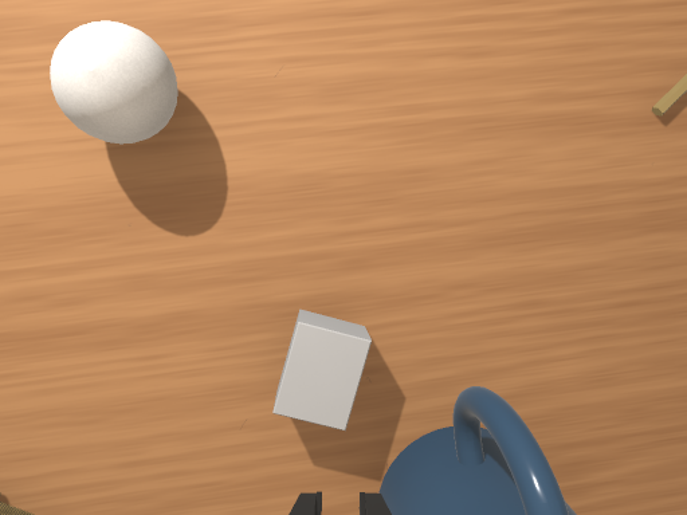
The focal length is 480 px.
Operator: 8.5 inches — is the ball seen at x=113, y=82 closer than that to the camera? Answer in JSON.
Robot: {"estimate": true}
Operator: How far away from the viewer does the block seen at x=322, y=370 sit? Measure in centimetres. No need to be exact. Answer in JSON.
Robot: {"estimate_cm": 18}
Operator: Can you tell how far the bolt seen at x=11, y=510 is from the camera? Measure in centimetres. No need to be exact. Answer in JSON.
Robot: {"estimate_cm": 19}
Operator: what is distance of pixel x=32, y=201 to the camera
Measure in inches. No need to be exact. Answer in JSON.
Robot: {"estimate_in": 7}
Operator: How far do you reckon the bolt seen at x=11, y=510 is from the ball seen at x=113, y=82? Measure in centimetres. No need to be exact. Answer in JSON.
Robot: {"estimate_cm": 17}
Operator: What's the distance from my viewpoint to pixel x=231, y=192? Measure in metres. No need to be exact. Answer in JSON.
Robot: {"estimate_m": 0.19}
